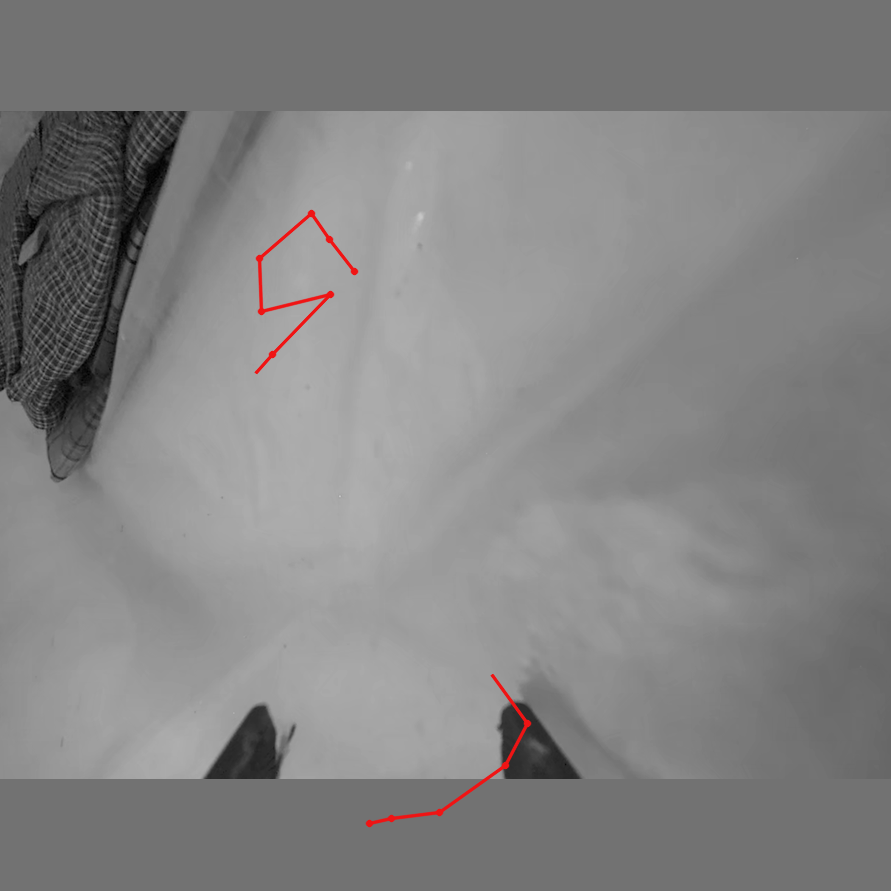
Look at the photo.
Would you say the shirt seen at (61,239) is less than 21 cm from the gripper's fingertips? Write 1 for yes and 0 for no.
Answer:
0
